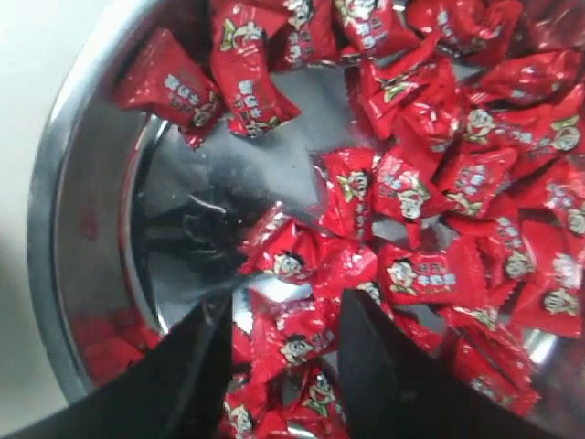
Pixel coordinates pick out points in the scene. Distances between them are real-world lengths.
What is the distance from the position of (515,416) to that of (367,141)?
0.13 metres

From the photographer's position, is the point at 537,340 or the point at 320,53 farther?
the point at 537,340

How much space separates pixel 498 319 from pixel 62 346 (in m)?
0.16

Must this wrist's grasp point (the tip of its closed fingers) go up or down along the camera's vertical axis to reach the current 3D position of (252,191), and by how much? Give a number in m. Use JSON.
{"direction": "up", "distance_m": 0.036}

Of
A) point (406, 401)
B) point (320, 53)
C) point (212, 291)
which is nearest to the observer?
point (406, 401)

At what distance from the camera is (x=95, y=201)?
15.5 cm

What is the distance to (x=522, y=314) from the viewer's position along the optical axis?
18.7cm

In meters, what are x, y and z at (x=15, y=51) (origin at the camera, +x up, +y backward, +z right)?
(0.054, -0.165, -0.100)

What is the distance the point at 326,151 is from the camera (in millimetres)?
184

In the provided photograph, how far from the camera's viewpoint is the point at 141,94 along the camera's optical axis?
147 millimetres

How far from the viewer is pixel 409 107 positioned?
0.537ft

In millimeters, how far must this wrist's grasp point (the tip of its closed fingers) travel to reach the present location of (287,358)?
57

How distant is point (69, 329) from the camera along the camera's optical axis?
14.4 centimetres

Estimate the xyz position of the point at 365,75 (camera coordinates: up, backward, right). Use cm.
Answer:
(4.7, -17.1, 2.8)

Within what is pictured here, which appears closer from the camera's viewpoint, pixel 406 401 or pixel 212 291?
pixel 406 401

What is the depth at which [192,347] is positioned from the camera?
0.09 meters

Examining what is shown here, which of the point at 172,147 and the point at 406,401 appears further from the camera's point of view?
the point at 172,147

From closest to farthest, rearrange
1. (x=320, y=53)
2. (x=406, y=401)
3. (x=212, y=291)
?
(x=406, y=401) < (x=320, y=53) < (x=212, y=291)

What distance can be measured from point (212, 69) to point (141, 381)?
114mm

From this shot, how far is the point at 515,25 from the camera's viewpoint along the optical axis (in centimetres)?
16.6

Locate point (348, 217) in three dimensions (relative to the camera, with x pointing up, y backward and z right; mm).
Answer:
(-6, -170, 22)

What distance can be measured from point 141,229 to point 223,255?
0.110 feet

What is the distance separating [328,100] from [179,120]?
0.199 feet

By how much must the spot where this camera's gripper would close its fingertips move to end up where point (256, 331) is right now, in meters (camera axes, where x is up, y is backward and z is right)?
(-0.018, -0.053, -0.013)

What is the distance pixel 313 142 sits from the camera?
18.3 cm

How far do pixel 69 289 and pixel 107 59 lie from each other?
0.240ft

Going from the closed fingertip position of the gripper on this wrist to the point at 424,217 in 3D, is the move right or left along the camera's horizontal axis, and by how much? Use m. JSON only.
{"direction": "right", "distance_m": 0.050}
